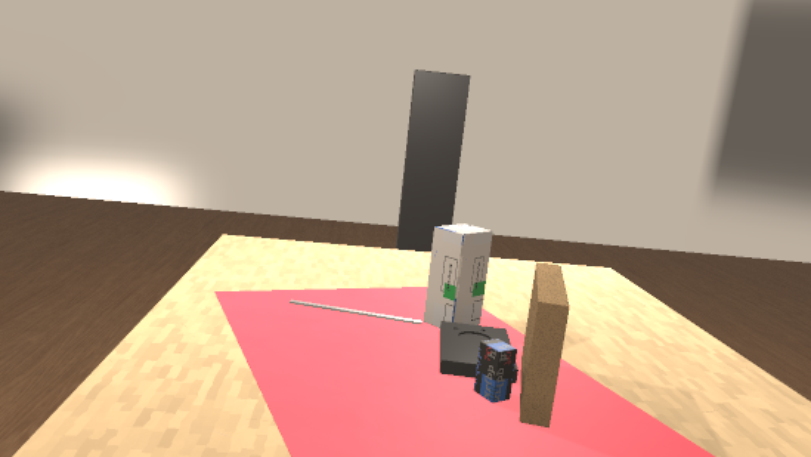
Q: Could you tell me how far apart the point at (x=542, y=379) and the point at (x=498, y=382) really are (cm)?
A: 6.3
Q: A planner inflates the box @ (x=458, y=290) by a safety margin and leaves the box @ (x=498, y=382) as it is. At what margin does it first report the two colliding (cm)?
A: 17.6
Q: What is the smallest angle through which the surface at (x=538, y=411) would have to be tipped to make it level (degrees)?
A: 90
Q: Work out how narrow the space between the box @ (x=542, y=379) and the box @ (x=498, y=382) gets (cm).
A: 1.2
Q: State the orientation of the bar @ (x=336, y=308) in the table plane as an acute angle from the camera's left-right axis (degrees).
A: 10
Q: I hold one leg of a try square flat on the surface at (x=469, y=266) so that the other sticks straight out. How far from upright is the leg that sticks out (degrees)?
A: 90
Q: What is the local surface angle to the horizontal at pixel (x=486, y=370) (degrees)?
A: 90
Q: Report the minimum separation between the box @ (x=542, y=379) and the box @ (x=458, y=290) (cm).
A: 11.4
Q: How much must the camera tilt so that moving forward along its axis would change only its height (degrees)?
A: 79
